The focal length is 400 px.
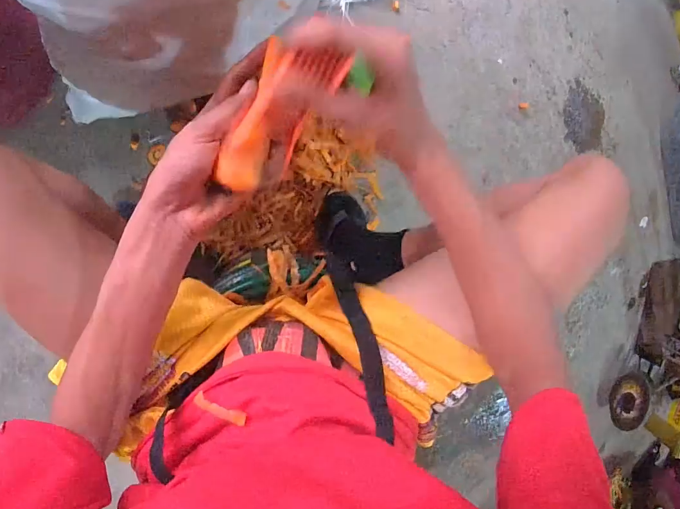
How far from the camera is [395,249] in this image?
2.033 ft

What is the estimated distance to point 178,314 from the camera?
39.2 cm

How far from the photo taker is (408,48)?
0.255 metres

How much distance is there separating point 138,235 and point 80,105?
0.514 meters

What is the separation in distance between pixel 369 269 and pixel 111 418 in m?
0.436

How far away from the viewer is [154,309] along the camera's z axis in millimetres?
300

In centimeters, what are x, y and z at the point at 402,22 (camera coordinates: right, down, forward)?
(17.2, -49.8, 77.0)

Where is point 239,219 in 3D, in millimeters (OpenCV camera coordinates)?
(-192, -68, 743)

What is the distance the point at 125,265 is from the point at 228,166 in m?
0.116

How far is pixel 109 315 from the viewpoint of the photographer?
0.286 metres

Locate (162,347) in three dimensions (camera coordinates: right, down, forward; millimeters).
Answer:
(-172, 96, 361)

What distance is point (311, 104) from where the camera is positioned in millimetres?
265

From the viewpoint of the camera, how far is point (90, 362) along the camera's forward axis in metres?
0.281

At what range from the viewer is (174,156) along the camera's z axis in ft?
0.895

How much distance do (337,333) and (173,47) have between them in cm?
38.4

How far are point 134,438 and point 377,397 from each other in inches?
9.88

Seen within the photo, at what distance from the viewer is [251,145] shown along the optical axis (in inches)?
11.28
